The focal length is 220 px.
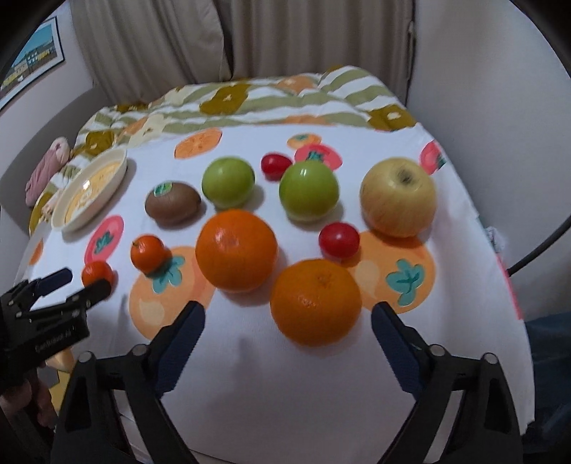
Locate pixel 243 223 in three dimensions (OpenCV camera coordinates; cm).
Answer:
(-2.9, -1.4, 14.7)

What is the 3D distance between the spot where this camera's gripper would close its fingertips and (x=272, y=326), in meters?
0.037

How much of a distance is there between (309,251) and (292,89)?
3.080 ft

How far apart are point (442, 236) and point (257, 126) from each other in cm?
30.6

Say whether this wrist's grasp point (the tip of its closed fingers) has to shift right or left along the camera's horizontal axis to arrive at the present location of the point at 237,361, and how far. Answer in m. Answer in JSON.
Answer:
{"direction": "left", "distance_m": 0.037}

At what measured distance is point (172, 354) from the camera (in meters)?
0.071

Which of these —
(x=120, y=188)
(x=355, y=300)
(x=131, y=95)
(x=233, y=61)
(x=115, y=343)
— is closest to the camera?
(x=355, y=300)

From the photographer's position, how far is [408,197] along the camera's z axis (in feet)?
0.481

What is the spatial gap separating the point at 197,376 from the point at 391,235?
19.5 centimetres

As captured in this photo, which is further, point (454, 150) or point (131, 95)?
point (131, 95)

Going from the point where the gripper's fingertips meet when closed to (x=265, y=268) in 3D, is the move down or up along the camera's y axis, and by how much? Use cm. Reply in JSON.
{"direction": "up", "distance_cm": 2.0}

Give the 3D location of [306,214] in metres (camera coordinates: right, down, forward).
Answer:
(0.017, -0.025, 0.181)

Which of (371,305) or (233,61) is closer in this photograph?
(371,305)

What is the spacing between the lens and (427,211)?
0.149 meters

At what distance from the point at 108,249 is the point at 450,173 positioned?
400 mm

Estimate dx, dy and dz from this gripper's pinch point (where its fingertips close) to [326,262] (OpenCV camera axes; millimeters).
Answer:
(24, -25, 6)

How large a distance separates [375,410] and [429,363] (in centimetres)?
9.0

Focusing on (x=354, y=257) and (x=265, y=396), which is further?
(x=354, y=257)

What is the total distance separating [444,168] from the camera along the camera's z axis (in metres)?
0.180

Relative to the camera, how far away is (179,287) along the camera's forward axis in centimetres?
17.6

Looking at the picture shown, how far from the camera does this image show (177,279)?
0.181 m

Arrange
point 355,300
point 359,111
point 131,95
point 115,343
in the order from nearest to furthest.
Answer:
point 355,300 → point 115,343 → point 359,111 → point 131,95

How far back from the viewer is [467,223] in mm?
126

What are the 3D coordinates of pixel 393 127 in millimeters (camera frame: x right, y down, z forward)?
(351, -382, 582)

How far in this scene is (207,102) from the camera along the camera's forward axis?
2.661 feet

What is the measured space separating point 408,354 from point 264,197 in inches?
7.67

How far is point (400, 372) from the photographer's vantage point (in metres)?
0.070
